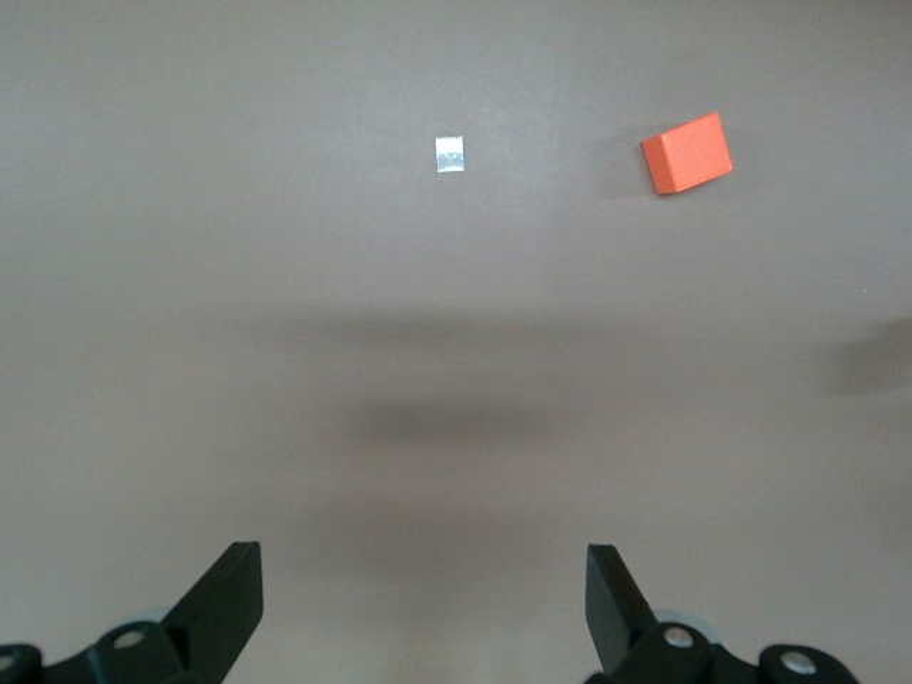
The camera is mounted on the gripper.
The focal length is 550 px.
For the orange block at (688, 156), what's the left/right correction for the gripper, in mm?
196 millimetres right
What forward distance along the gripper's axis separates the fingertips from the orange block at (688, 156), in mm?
Approximately 302 millimetres
